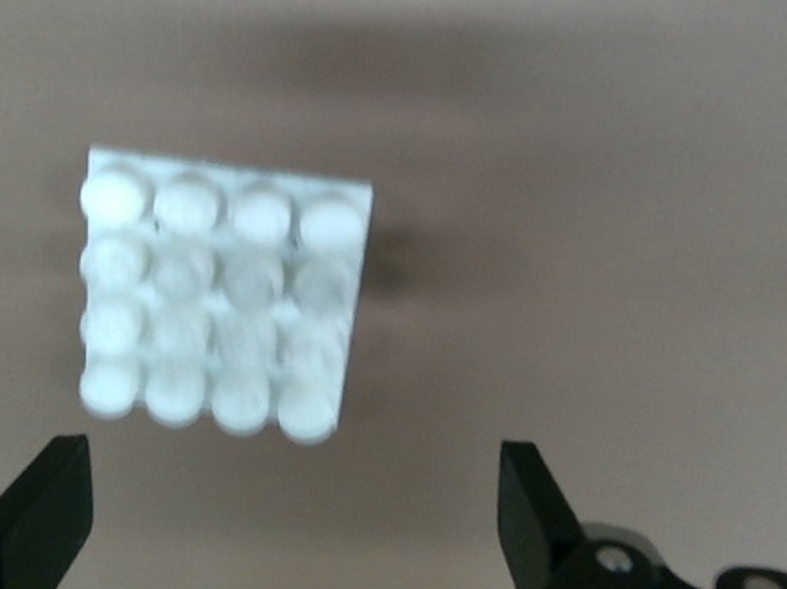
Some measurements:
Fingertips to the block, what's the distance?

I'd put it at 16.9 centimetres.

